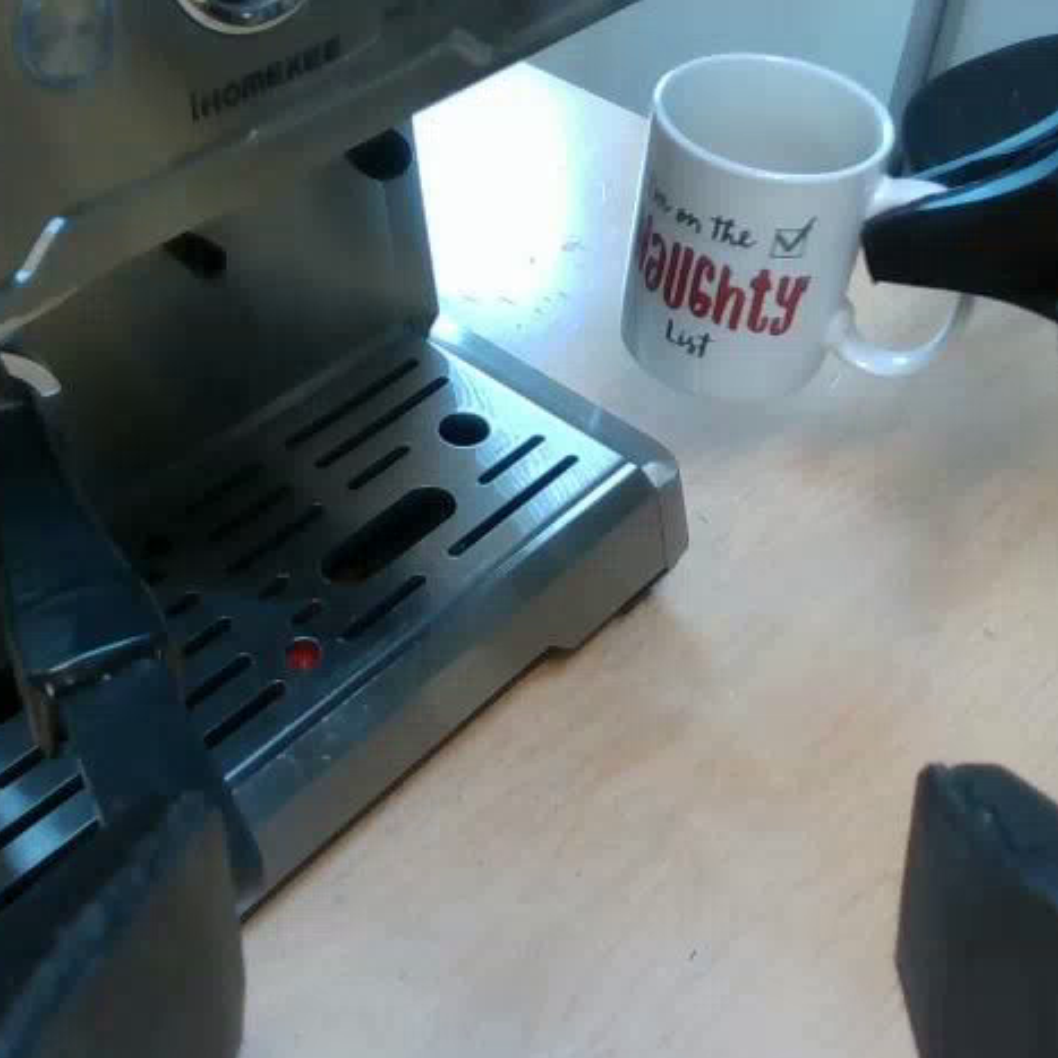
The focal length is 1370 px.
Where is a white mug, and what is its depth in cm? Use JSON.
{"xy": [766, 180], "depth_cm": 43.4}
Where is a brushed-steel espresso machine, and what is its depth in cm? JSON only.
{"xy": [166, 517], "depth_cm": 45.9}
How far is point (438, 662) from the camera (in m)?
0.429
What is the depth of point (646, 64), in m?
1.623
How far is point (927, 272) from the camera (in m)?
0.454
